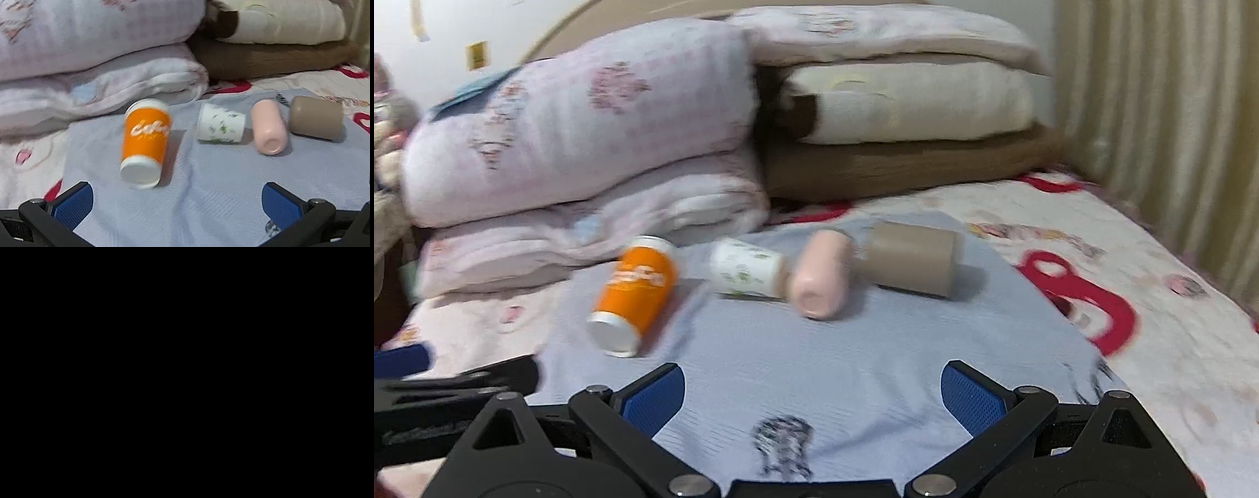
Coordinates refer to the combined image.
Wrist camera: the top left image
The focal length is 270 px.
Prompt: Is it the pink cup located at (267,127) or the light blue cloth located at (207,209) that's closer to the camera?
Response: the light blue cloth

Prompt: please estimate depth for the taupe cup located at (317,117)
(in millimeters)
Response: 448mm

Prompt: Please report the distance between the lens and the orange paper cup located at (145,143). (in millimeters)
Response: 390mm

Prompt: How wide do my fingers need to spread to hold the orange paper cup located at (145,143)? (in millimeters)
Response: 71mm

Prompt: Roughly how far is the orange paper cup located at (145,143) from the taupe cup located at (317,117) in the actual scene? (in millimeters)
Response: 320mm

